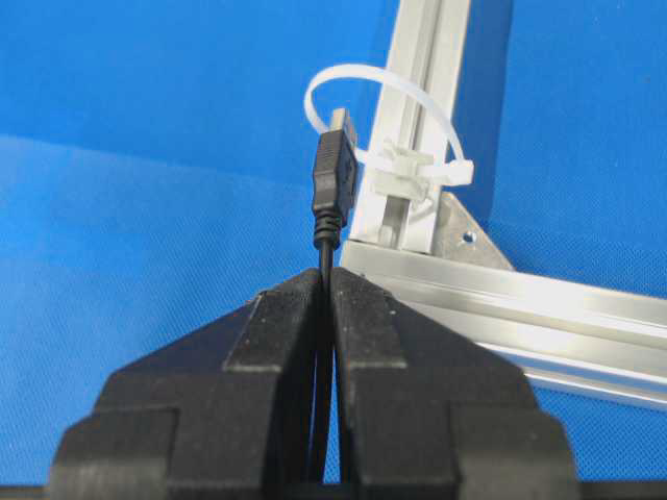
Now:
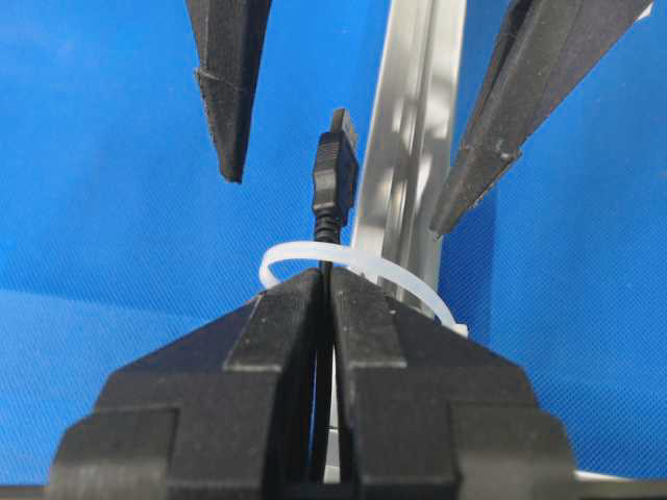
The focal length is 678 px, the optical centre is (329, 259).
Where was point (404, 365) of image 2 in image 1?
on the gripper
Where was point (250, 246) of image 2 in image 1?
[291, 122]
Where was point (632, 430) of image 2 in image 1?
[612, 274]
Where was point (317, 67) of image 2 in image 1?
out of view
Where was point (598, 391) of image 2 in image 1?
[585, 243]
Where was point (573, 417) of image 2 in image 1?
[563, 262]
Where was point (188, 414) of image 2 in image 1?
on the gripper
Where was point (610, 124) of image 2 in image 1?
[606, 36]
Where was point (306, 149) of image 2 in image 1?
[341, 48]
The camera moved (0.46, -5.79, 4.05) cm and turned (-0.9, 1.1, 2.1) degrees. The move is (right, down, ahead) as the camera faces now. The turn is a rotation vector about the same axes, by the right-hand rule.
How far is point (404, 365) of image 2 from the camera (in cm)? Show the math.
Same point in image 1: it moves with the camera, so can't triangulate
Depth ≈ 8.6 cm
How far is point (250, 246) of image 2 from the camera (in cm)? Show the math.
Same point in image 1: (291, 122)
Lens distortion: small
With the camera's turn undone = (291, 122) rotated by (0.9, -1.1, -2.1) degrees = (273, 112)
Shift in y = 112 - 246 = -134 px
Pixels from centre = 112 - 259 = -147 px
Depth = (focal length × move down - pixels from centre × move ahead) / shift = (678 × (-5.79) - (-147) × 4.05) / (-134) = (-3925.62 - (-595.35)) / (-134) = -3330.27 / (-134) = 24.9 cm
